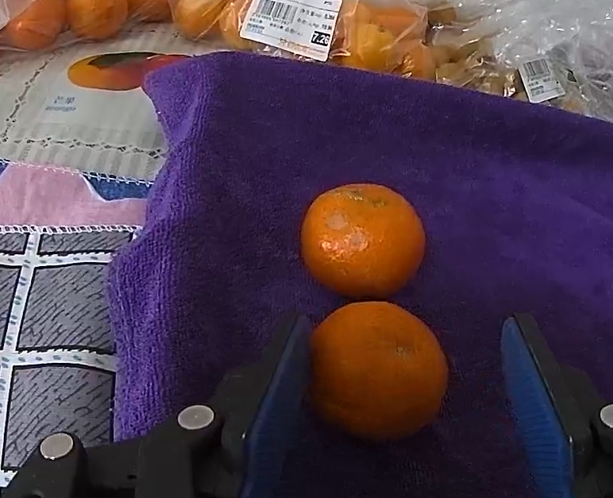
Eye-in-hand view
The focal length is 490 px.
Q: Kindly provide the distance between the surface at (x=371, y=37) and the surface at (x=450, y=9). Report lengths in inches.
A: 3.0 inches
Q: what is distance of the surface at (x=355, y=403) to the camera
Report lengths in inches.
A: 4.7 inches
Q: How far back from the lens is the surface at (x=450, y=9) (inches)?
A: 11.2 inches
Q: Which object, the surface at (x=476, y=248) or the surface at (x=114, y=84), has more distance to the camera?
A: The surface at (x=114, y=84)
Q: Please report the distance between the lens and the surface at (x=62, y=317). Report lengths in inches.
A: 5.7 inches
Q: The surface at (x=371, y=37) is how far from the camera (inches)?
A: 10.0 inches
